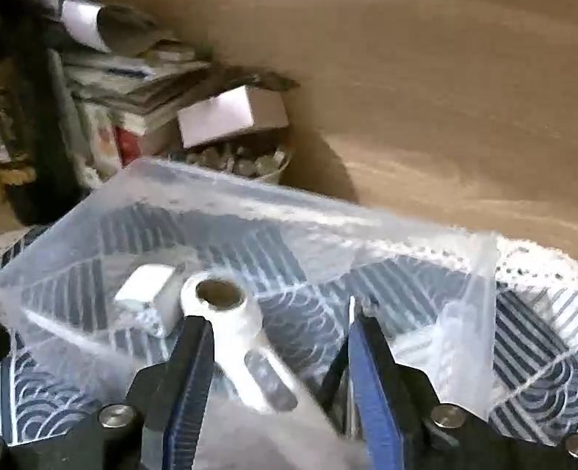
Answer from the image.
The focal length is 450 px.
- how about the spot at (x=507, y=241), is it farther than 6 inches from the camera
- Yes.
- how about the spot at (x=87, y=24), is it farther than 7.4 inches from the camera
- Yes.
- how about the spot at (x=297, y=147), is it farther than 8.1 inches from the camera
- Yes.
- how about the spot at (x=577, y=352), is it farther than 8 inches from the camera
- Yes.
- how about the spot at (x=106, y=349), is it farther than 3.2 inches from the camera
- Yes.
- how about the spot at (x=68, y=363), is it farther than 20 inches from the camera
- No.
